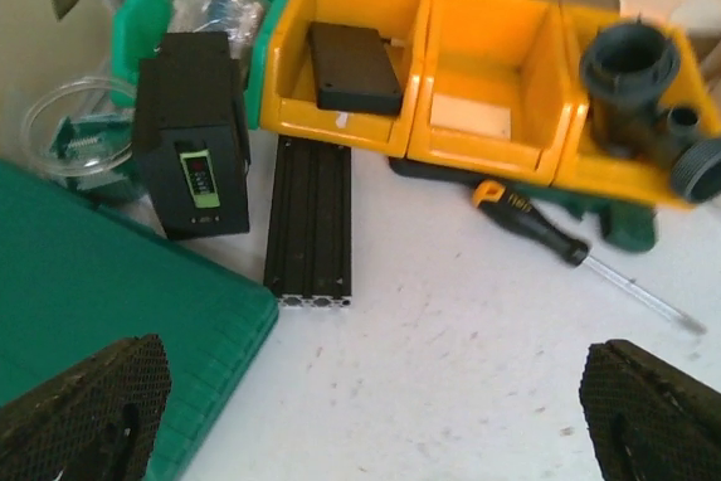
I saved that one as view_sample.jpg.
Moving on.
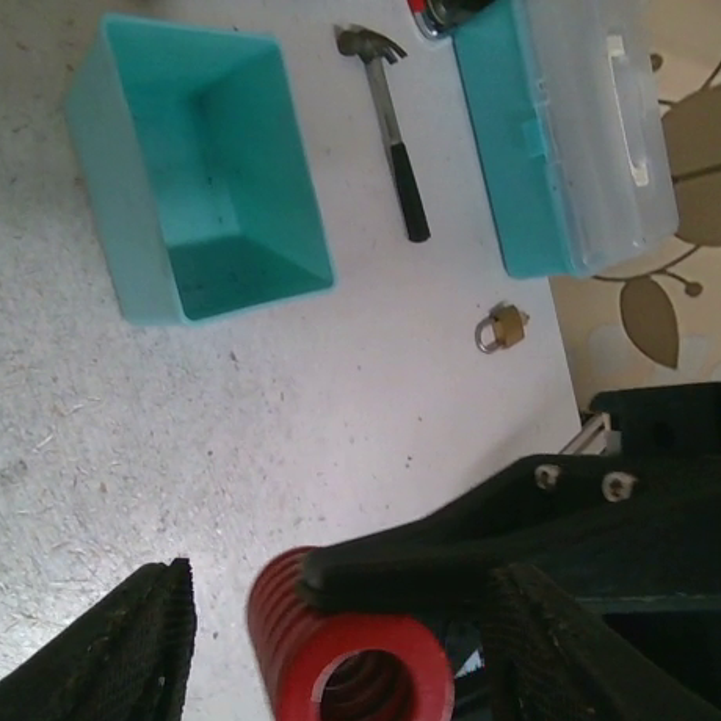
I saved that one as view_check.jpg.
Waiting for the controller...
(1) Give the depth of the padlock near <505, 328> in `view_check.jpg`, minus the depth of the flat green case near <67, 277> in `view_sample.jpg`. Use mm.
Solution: 313
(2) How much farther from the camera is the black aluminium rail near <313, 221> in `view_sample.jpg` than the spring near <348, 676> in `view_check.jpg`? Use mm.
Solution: 253
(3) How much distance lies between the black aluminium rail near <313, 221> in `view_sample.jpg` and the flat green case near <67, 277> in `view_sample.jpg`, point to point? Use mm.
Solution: 158
